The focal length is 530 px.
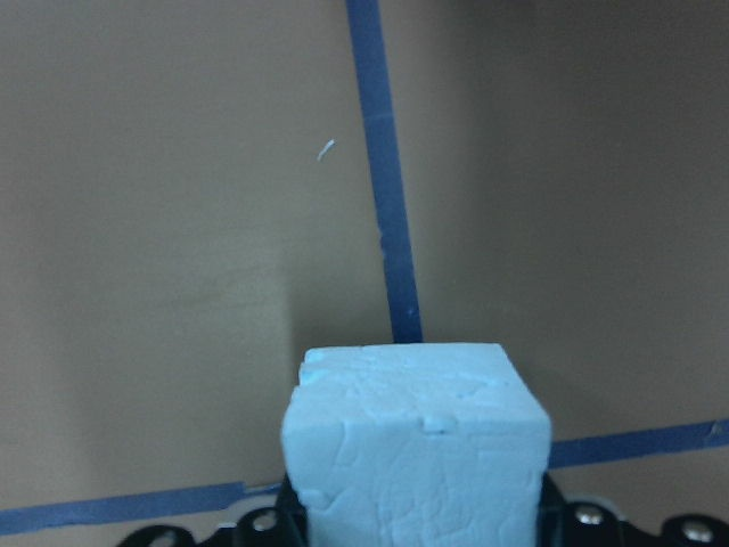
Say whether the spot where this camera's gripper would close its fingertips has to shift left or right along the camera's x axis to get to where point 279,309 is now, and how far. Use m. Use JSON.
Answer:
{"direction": "left", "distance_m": 0.042}

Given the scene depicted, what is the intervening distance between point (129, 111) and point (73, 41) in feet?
0.088

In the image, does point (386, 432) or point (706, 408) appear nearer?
point (386, 432)

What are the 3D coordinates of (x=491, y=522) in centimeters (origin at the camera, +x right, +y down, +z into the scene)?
(2.8, 5.5, 11.7)

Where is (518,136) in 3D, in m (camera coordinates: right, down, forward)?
(0.048, -0.044, 0.168)

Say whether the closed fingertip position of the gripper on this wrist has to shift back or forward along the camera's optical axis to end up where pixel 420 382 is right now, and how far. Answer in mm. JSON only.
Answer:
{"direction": "back", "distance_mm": 30}

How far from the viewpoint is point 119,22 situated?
16.4 centimetres

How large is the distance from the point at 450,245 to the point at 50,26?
144mm

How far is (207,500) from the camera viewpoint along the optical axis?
0.188m

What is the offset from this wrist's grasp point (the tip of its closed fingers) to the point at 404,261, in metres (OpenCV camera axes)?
(0.000, -0.062, 0.014)

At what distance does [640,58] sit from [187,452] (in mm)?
198

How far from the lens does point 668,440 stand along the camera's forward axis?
0.182 meters

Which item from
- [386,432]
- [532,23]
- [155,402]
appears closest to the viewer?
[386,432]

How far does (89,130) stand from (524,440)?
0.158 m

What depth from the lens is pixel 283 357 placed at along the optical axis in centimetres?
18.0

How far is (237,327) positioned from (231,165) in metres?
0.054

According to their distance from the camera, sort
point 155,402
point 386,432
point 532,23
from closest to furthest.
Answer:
1. point 386,432
2. point 532,23
3. point 155,402

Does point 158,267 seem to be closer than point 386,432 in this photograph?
No

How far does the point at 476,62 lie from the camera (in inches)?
6.47

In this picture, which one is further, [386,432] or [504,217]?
[504,217]

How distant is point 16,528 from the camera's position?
190 millimetres

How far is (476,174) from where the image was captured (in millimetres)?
170

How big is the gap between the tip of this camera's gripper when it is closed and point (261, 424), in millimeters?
55

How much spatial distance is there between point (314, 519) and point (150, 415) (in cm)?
9.2

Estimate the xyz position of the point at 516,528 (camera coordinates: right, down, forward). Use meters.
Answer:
(0.032, 0.055, 0.114)

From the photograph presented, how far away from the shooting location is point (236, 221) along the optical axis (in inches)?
6.80

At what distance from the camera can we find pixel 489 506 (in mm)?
117
